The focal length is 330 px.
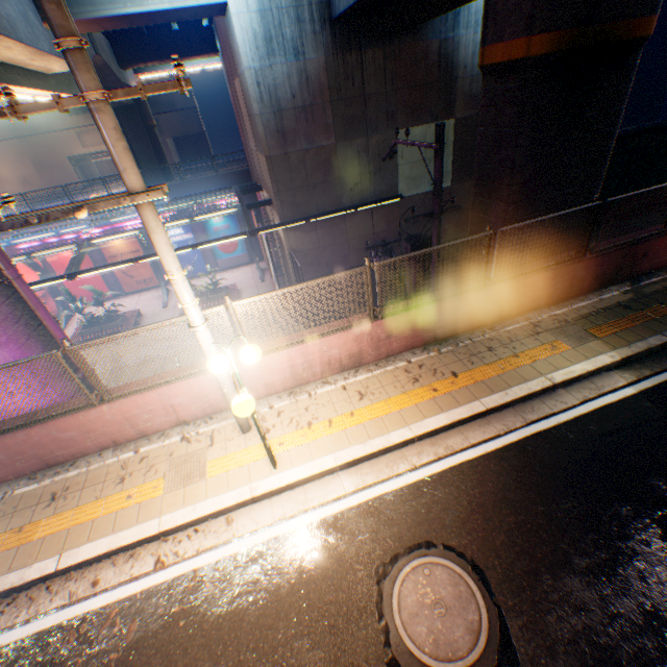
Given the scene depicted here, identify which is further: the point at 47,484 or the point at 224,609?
the point at 47,484

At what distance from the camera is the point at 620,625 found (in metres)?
3.53

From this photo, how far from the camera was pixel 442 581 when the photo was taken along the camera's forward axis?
4.07 meters

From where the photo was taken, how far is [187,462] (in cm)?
576

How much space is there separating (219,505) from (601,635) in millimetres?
4821

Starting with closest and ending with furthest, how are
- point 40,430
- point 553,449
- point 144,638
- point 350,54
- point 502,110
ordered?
point 144,638 → point 553,449 → point 40,430 → point 502,110 → point 350,54

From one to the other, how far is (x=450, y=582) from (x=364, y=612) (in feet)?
3.61

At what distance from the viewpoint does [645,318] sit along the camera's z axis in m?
7.05

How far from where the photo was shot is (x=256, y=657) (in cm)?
375

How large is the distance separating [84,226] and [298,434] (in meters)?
19.0

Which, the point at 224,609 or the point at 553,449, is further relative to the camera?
the point at 553,449

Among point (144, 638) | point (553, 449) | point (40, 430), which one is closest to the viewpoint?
point (144, 638)

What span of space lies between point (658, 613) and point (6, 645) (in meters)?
7.64

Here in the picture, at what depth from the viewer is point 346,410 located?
6.20 meters

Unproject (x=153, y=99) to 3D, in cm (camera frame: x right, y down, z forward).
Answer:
(-1989, -2589, 3691)

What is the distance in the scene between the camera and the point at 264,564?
14.8 ft

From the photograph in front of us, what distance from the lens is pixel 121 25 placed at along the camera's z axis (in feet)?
39.3

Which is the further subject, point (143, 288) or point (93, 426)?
point (143, 288)

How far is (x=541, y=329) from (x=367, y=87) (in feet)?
42.0

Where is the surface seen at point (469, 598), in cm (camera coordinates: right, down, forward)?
(159, 310, 389)

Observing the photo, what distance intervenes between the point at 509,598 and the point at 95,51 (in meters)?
24.5

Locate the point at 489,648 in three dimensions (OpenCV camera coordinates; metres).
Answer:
(1.65, 3.34, 3.54)

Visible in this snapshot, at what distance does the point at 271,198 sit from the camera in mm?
16578
